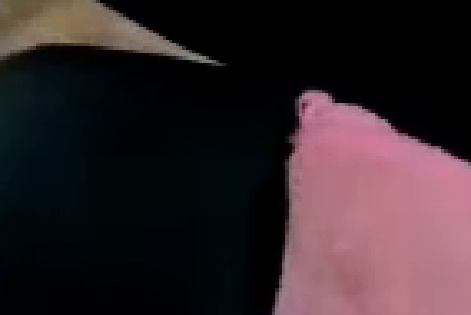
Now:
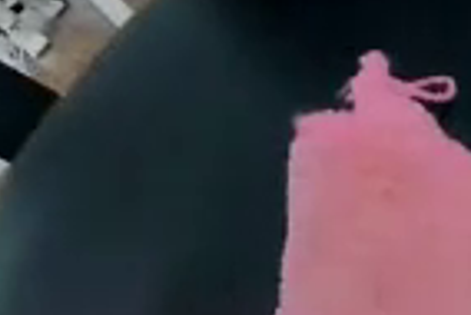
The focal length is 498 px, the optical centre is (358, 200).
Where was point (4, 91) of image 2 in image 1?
out of view
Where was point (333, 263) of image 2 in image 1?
moved
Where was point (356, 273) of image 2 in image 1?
moved
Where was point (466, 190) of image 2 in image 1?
moved
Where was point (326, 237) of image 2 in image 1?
moved
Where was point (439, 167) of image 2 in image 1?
moved
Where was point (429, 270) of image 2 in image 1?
moved
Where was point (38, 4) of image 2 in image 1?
out of view
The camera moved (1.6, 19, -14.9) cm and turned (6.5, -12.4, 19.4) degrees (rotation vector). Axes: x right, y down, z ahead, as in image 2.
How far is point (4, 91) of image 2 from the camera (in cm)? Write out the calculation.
In image 1: out of view, so can't triangulate
Depth by eye: about 27.9 cm
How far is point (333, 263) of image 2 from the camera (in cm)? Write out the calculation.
In image 1: it moved, so can't triangulate
Depth by eye: about 10.1 cm
